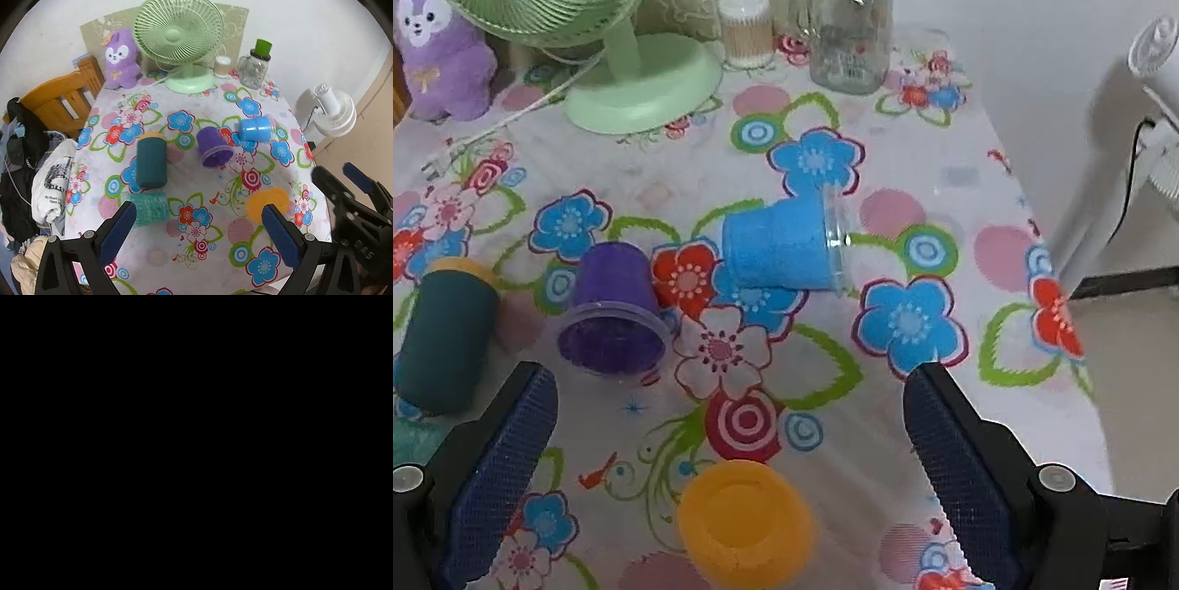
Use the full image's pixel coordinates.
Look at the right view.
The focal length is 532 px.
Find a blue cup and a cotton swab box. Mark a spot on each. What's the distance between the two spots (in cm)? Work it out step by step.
Blue cup: at (790, 244), depth: about 33.3 cm
Cotton swab box: at (747, 28), depth: about 53.0 cm
Gap in the image plane: about 22.1 cm
Depth gap = 53.0 - 33.3 = 19.7 cm
Distance = sqrt(gap in the image plane^2 + depth gap^2) = sqrt(22.1^2 + 19.7^2) = 29.6 cm
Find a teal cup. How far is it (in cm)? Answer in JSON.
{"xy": [393, 437], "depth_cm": 26.6}
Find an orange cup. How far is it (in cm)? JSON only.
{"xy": [747, 526], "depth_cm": 20.6}
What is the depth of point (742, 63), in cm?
56.6
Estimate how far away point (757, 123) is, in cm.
50.2
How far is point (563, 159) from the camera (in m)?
0.505
